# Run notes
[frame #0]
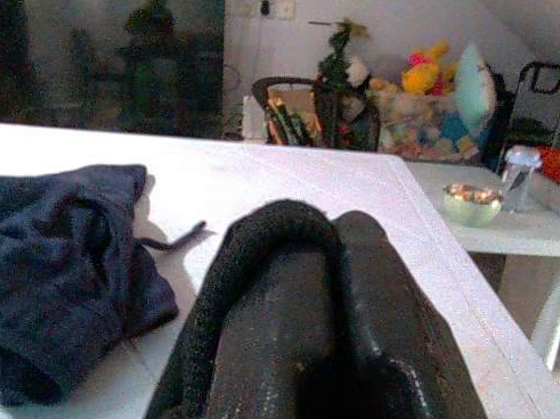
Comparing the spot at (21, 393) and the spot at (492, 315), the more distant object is the spot at (492, 315).
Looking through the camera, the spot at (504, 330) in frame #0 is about 354 millimetres away.
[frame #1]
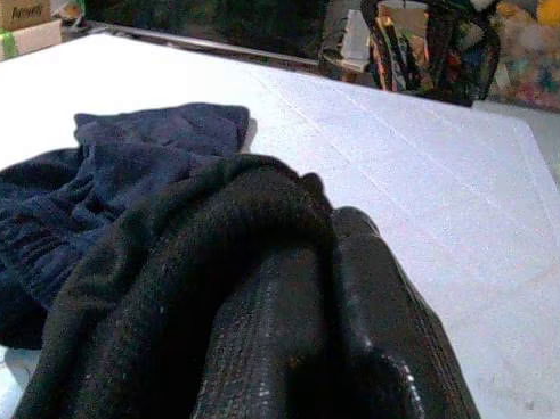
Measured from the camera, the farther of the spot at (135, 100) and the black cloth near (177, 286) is the spot at (135, 100).
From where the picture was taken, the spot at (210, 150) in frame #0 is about 778 millimetres away.
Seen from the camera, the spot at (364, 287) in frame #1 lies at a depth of 68 millimetres.
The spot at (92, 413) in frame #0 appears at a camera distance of 238 millimetres.
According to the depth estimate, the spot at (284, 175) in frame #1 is 90 millimetres from the camera.
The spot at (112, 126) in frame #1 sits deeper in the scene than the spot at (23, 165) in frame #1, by 128 millimetres.
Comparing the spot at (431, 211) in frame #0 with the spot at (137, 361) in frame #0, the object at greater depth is the spot at (431, 211) in frame #0.
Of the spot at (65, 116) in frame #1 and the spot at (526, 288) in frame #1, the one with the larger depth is the spot at (65, 116) in frame #1.
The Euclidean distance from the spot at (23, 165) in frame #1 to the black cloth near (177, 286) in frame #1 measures 331 millimetres.
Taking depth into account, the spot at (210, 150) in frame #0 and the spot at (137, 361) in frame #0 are 537 millimetres apart.
